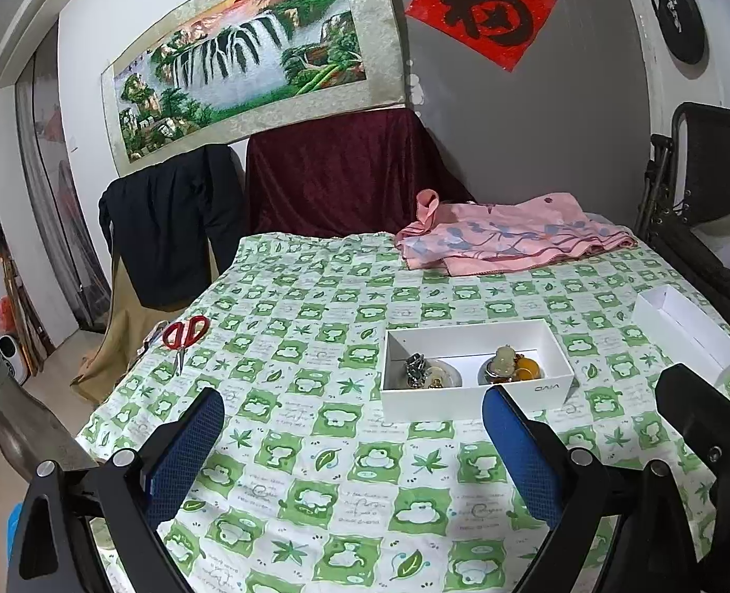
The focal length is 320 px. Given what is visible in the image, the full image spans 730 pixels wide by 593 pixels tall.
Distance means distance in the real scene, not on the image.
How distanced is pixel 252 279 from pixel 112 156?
108.6 cm

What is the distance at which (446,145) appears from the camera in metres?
0.806

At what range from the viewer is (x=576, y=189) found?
0.768 metres

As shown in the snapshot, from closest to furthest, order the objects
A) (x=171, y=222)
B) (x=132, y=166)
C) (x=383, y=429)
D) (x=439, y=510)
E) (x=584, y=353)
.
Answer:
(x=439, y=510) < (x=383, y=429) < (x=584, y=353) < (x=171, y=222) < (x=132, y=166)

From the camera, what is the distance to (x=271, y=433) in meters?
0.298

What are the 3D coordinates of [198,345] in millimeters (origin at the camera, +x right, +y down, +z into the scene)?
(-258, 76, 451)

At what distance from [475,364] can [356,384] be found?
5.38 inches

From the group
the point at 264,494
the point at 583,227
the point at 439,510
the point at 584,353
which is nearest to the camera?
the point at 439,510

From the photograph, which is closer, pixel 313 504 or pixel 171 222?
pixel 313 504

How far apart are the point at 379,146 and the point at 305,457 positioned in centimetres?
61.4

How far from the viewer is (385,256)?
612 millimetres

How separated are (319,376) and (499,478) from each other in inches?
8.97

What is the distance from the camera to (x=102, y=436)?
0.280 meters

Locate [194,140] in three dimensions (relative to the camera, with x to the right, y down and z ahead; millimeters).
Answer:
(-574, -532, 891)

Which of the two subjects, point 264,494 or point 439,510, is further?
point 264,494

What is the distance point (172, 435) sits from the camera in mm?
75

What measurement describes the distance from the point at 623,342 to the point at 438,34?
2.752 feet

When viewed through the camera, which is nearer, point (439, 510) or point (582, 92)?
point (439, 510)

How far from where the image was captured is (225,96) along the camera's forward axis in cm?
79.6

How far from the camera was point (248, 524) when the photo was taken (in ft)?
0.676

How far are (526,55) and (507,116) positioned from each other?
202mm

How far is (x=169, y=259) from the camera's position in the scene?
2.906ft

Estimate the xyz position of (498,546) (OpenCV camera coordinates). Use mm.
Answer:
(100, 183, 169)
